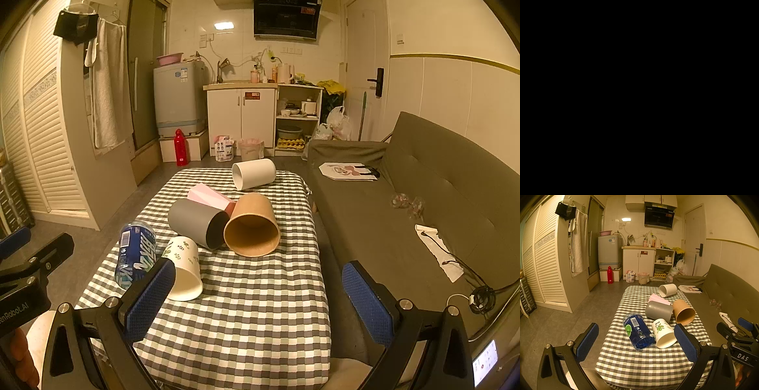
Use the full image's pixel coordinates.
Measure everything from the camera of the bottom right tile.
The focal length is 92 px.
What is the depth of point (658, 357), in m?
0.22
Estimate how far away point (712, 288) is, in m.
0.91
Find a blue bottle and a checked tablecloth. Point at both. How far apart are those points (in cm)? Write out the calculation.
Blue bottle: pixel (637, 331), depth ~ 23.7 cm
Checked tablecloth: pixel (639, 363), depth ~ 20.7 cm
Gap across the image ~ 9.0 cm
Depth gap = 23.7 - 20.7 = 3.0 cm
Distance = sqrt(gap across the image**2 + depth gap**2) = sqrt(9.0**2 + 3.0**2) = 9.5 cm
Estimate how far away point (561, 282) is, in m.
0.84
